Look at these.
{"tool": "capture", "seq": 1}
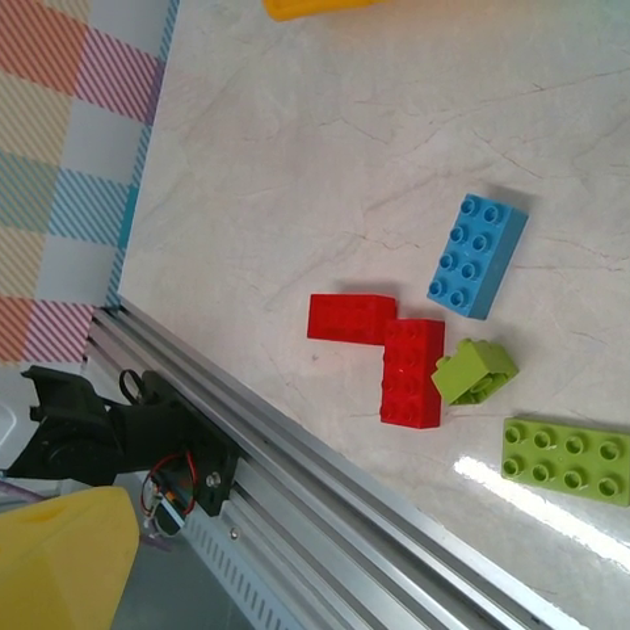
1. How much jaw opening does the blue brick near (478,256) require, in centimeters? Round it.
4 cm.
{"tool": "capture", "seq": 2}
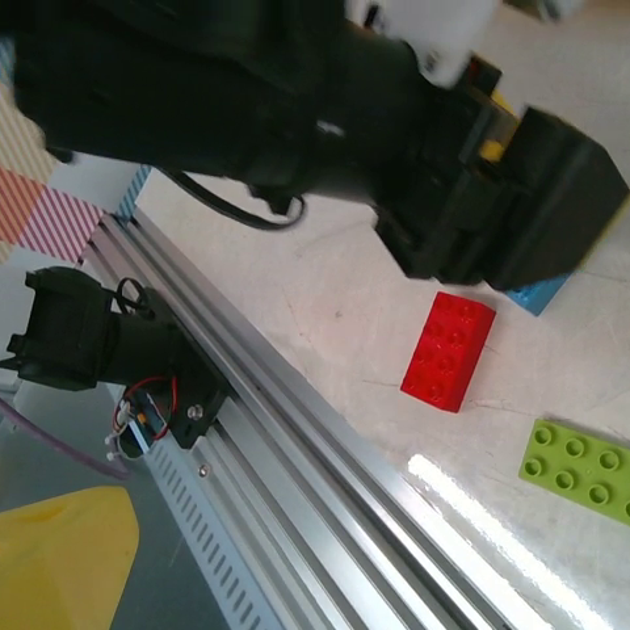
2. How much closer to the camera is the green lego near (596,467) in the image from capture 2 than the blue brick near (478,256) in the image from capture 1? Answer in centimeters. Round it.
4 cm.
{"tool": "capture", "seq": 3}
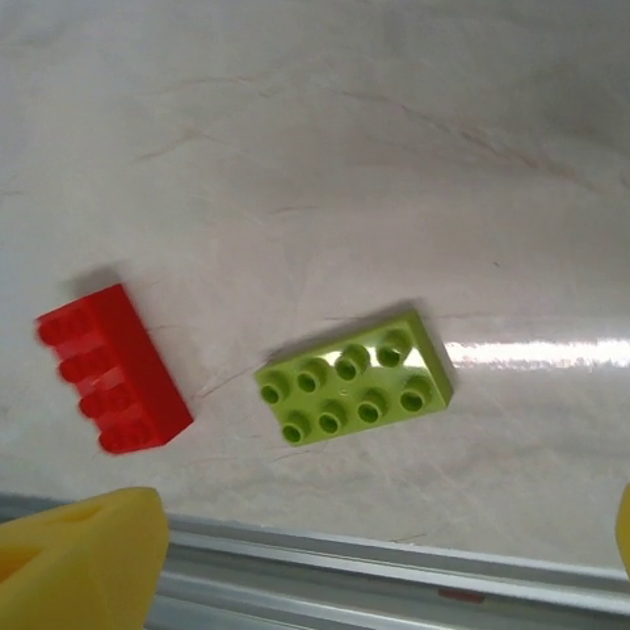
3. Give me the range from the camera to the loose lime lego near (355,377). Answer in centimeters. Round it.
16 cm.
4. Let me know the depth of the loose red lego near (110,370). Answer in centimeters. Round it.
19 cm.
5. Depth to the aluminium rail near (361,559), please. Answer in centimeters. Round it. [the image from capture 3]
23 cm.
